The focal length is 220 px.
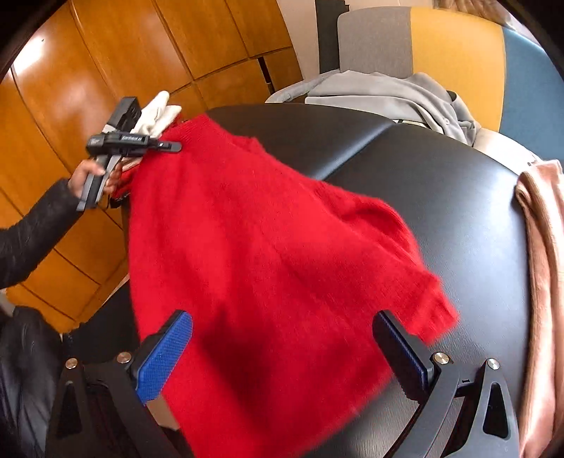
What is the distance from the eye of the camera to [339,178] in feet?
0.909

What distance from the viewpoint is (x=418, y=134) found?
0.299m

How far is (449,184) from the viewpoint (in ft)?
0.711

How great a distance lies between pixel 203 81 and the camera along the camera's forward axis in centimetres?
86.9

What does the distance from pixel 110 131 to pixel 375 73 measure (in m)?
0.956

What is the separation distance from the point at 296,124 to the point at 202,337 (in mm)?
442

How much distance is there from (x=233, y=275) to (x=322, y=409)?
0.460 ft

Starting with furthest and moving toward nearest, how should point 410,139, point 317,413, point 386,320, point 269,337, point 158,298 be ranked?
point 410,139 → point 158,298 → point 269,337 → point 317,413 → point 386,320

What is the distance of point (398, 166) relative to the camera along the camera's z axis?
26.1 centimetres

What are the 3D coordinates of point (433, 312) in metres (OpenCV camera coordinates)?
(0.122, 0.053, 0.137)

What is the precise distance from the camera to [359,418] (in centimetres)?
11.7

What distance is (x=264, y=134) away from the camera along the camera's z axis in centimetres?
43.5

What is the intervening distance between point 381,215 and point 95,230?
129.4cm

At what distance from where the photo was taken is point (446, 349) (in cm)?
12.4

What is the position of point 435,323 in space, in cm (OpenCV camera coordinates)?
(12.4, 6.2, 13.4)

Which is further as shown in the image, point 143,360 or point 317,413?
point 317,413

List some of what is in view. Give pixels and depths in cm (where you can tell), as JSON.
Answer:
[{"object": "grey garment", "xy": [395, 95], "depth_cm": 50.0}, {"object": "red sweater", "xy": [268, 247], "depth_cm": 20.3}, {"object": "black desk", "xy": [458, 218], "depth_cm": 18.7}, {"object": "pink garment", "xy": [543, 247]}]

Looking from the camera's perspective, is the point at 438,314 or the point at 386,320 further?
the point at 438,314
